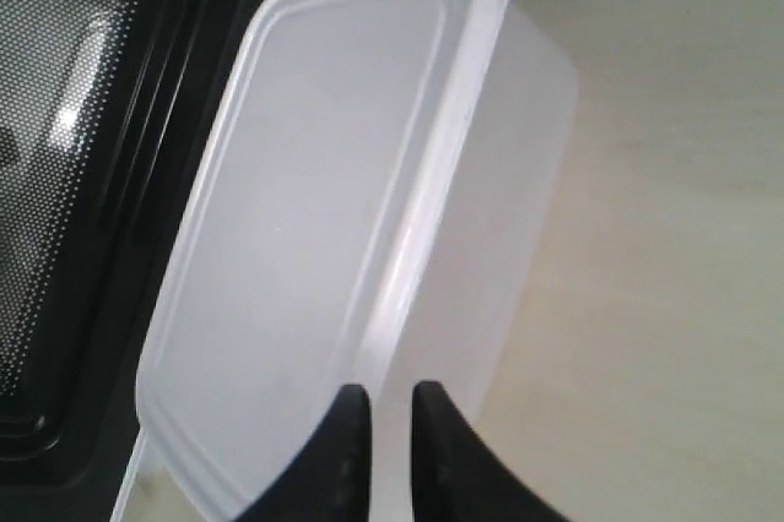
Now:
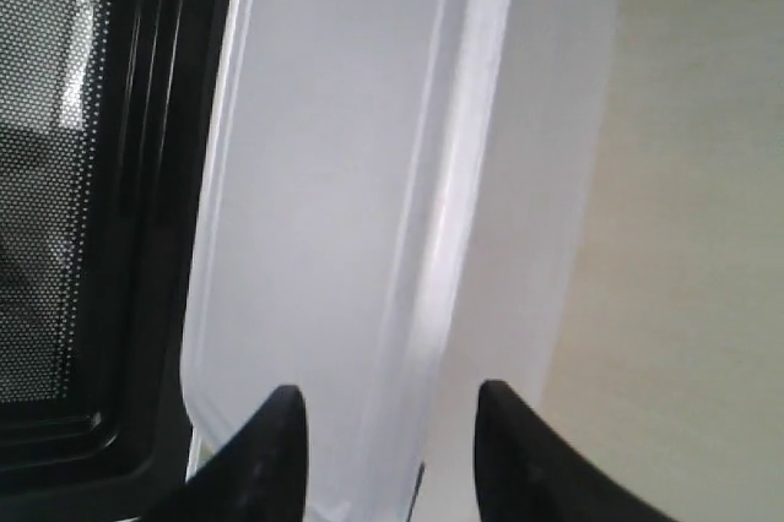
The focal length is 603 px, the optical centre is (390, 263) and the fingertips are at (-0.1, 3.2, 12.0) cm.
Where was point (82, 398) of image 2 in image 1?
[30, 400]
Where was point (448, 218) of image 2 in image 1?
[412, 239]
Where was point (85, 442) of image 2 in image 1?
[26, 444]
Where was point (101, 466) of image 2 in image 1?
[38, 472]
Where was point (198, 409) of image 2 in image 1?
[147, 409]
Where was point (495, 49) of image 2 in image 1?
[470, 105]
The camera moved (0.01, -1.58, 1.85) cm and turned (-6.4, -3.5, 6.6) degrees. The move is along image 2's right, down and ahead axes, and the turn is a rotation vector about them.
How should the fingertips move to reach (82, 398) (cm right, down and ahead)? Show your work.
Match in image 1: (30, 400)
Lens distortion: small
Without the rotation = (30, 400) rotated by (6.4, 3.5, -6.6) degrees = (98, 363)
Parallax in y = 363 - 398 = -35 px
Pixels from centre = 363 - 263 = 100 px
Depth = (focal length · move down - pixels from centre · move ahead) / parallax = (603 · (-1.58) - 100 · 1.85) / (-35) = (-952.74 - 185) / (-35) = -1137.74 / (-35) = 32.5 cm
Right of the camera ≈ -16.3 cm
Down from the camera ≈ 7.2 cm
Offset = (right, down, depth) - fingertips = (-16.3, 7.2, 32.5) - (-0.1, 3.2, 12.0) = (-16.2, 4.0, 20.5) cm
Would the fingertips close on that exact spot? no
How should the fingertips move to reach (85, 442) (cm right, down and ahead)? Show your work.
Match in image 1: (26, 444)
Lens distortion: small
Without the rotation = (26, 444) rotated by (6.4, 3.5, -6.6) degrees = (102, 404)
Parallax in y = 404 - 442 = -38 px
Pixels from centre = 404 - 263 = 141 px
Depth = (focal length · move down - pixels from centre · move ahead) / parallax = (603 · (-1.58) - 141 · 1.85) / (-38) = (-952.74 - 260.85) / (-38) = -1213.59 / (-38) = 31.9 cm
Right of the camera ≈ -15.9 cm
Down from the camera ≈ 9.3 cm
Offset = (right, down, depth) - fingertips = (-15.9, 9.3, 31.9) - (-0.1, 3.2, 12.0) = (-15.8, 6.1, 19.9) cm
Would the fingertips close on that exact spot? no
